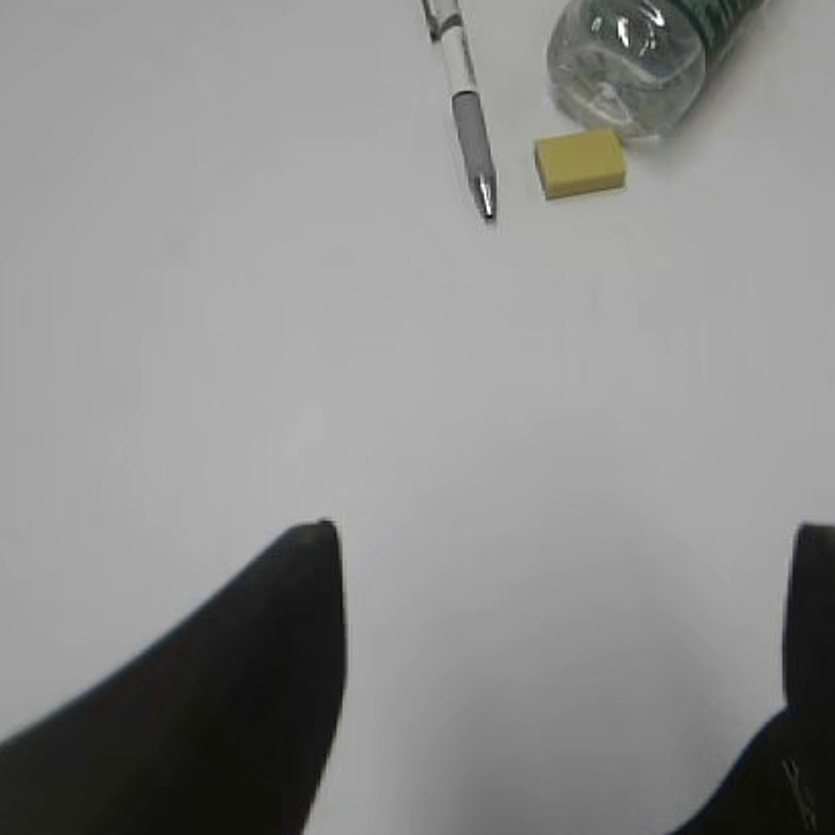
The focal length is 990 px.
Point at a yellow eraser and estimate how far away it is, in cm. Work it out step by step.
Pixel: (574, 163)
Endpoints: (539, 170), (623, 156)
Apparent size = sqrt((623 - 539)^2 + (170 - 156)^2) = 85 px
Physical size ≈ 3.3 cm
Distance from the camera = focal length * physical size / apparent size = 990 * 3.3 / 85 = 38.4 cm
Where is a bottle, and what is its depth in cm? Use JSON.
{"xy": [637, 41], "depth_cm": 35.8}
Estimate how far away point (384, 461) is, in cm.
33.3
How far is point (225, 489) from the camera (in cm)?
32.6
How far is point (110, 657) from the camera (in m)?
0.30
